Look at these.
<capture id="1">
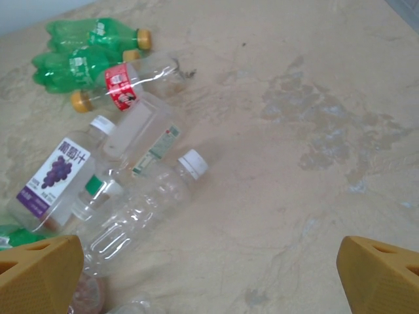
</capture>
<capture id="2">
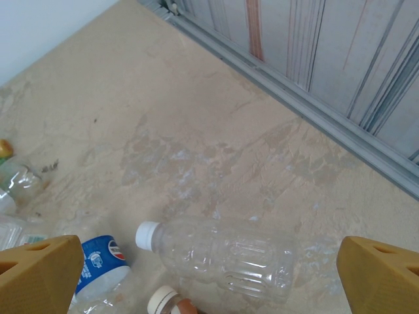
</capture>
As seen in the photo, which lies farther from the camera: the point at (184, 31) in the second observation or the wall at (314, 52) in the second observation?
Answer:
point at (184, 31) in the second observation
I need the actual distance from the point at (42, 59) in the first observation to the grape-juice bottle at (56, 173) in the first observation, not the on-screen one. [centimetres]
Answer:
19.2
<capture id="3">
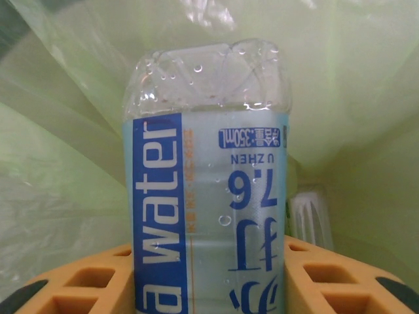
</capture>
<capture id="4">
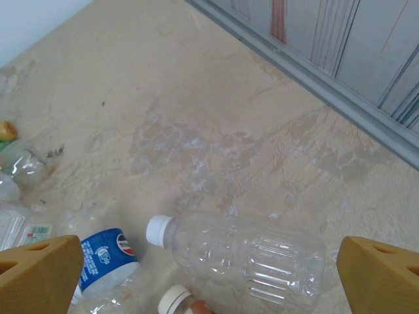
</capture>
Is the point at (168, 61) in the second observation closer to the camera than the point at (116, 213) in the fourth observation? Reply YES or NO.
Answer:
NO
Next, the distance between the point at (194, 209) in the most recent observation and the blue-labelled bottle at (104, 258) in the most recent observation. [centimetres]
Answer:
10.5
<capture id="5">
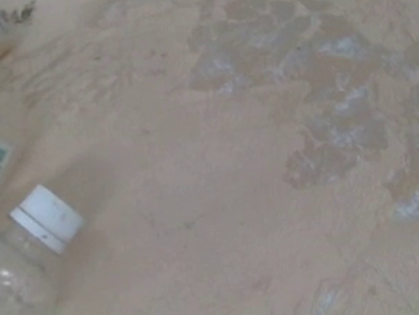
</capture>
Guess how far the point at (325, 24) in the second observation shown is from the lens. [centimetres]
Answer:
29.8
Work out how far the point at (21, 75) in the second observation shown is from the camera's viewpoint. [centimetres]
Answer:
52.7
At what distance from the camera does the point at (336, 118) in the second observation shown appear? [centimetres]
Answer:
38.0
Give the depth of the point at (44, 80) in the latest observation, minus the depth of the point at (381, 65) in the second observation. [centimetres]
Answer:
7.2
